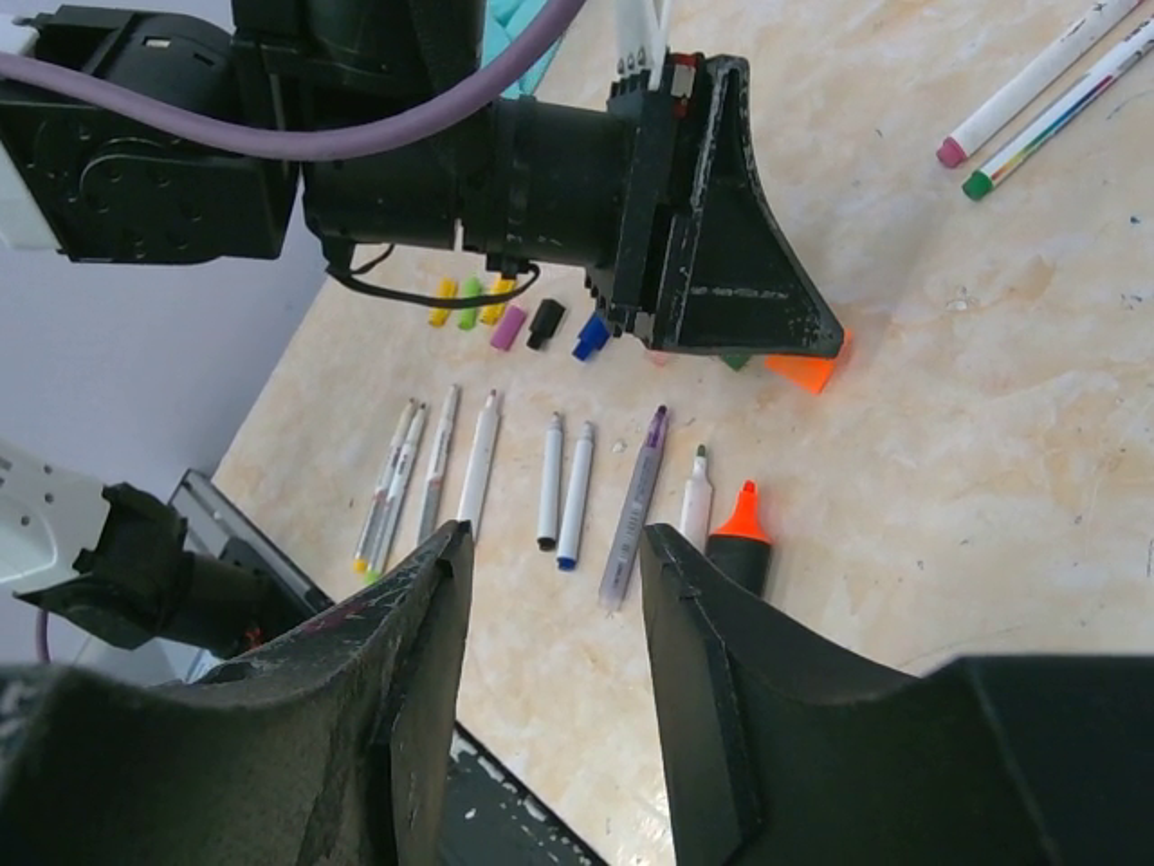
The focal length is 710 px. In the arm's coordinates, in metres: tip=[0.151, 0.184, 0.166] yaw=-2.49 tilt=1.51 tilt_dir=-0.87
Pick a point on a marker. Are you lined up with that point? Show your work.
Marker: pixel (619, 569)
Spot straight below the gripper: (840, 697)
Offset right in the image ≈ -0.087 m
Offset up in the image ≈ 0.071 m
Image right, in the arm's axes = (cos(yaw), sin(yaw)) = (cos(-2.49), sin(-2.49)) = (-0.795, -0.606)
Image up, in the arm's axes = (-sin(yaw), cos(yaw)) = (0.606, -0.795)
Move = offset right × image right + offset up × image up = -0.087 × (-0.795, -0.606) + 0.071 × (0.606, -0.795) = (0.112, -0.004) m
Target = tip + move = (0.151, 0.184) + (0.112, -0.004) = (0.263, 0.180) m
Distance to move = √(0.112² + (-0.004)²) = 0.112 m
Lined up (within 0.02 m)? 0.112 ≥ 0.02, so no
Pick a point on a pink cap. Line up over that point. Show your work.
Pink cap: pixel (514, 316)
Spot straight below the gripper: (840, 697)
Offset right in the image ≈ -0.161 m
Offset up in the image ≈ 0.276 m
Image right, in the arm's axes = (cos(yaw), sin(yaw)) = (cos(-2.49), sin(-2.49)) = (-0.795, -0.606)
Image up, in the arm's axes = (-sin(yaw), cos(yaw)) = (0.606, -0.795)
Move = offset right × image right + offset up × image up = -0.161 × (-0.795, -0.606) + 0.276 × (0.606, -0.795) = (0.295, -0.122) m
Target = tip + move = (0.151, 0.184) + (0.295, -0.122) = (0.446, 0.062) m
Distance to move = √(0.295² + (-0.122)²) = 0.319 m
Lined up to begin with (within 0.02 m)? 0.319 ≥ 0.02, so no
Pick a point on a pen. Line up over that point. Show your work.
Pen: pixel (410, 406)
Spot straight below the gripper: (840, 697)
Offset right in the image ≈ -0.264 m
Offset up in the image ≈ 0.249 m
Image right, in the arm's axes = (cos(yaw), sin(yaw)) = (cos(-2.49), sin(-2.49)) = (-0.795, -0.606)
Image up, in the arm's axes = (-sin(yaw), cos(yaw)) = (0.606, -0.795)
Move = offset right × image right + offset up × image up = -0.264 × (-0.795, -0.606) + 0.249 × (0.606, -0.795) = (0.361, -0.038) m
Target = tip + move = (0.151, 0.184) + (0.361, -0.038) = (0.512, 0.146) m
Distance to move = √(0.361² + (-0.038)²) = 0.363 m
Lined up to begin with (within 0.02 m)? 0.363 ≥ 0.02, so no
